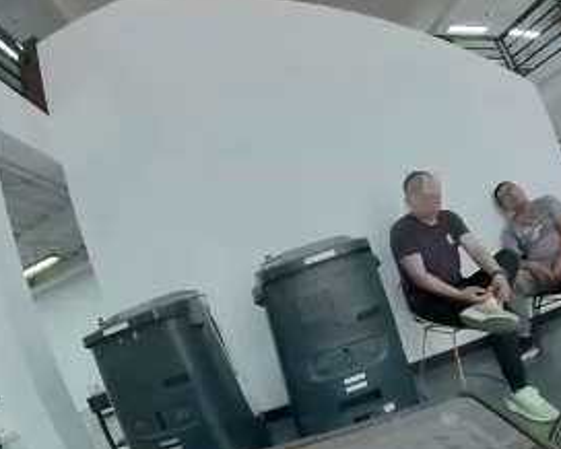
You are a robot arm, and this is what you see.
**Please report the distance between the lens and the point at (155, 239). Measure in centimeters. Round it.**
It's 212 cm away.

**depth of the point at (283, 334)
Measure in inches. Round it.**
The point at (283, 334) sits about 52 in away.

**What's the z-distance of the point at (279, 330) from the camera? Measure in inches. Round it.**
Estimated at 53 in.

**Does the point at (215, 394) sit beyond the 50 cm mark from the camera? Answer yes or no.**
yes

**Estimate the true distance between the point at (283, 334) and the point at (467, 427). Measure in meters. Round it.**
~0.99 m

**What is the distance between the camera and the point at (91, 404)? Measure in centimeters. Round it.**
Looks like 201 cm.

